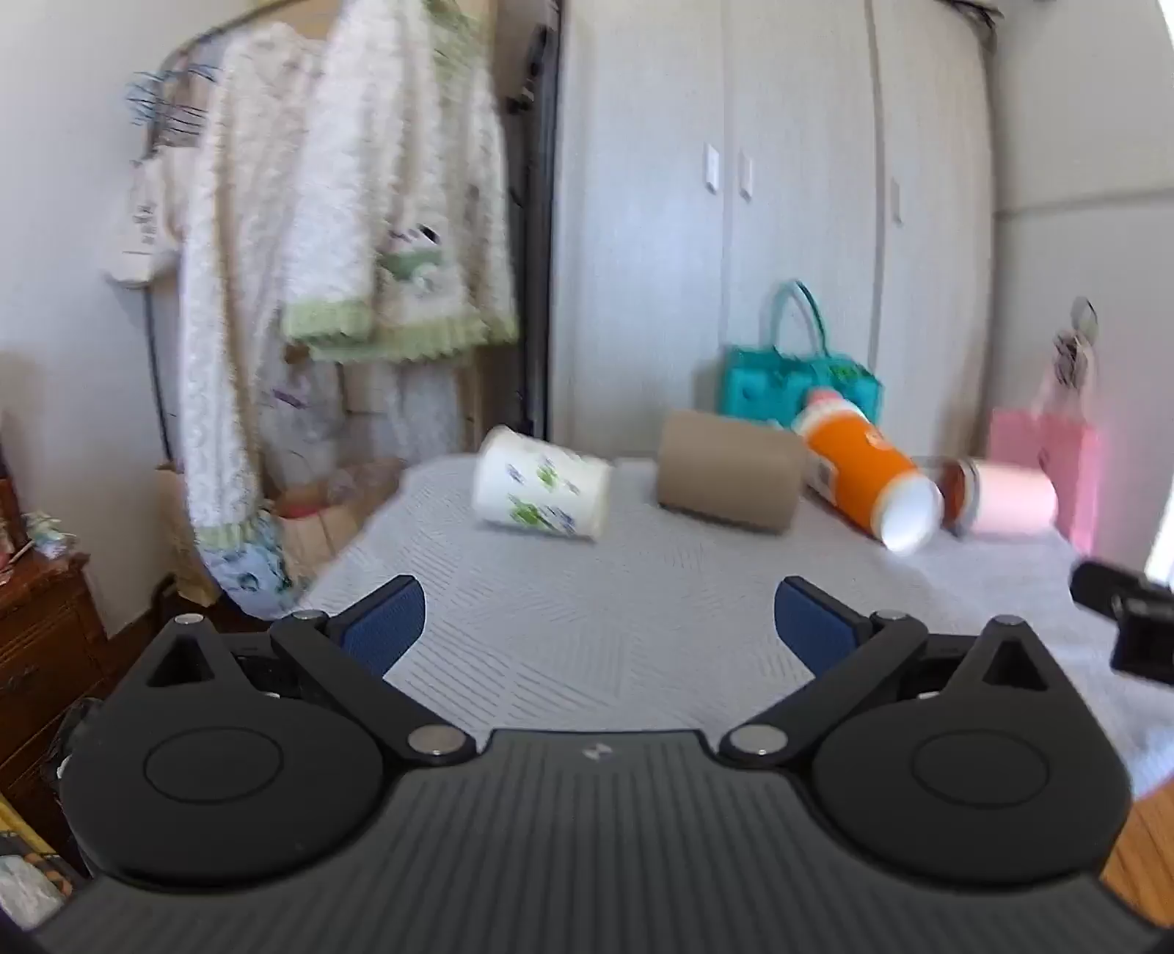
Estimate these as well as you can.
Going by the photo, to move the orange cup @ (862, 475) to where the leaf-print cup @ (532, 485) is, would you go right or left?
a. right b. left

b.

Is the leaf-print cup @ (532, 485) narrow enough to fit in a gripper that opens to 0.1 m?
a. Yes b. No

a.

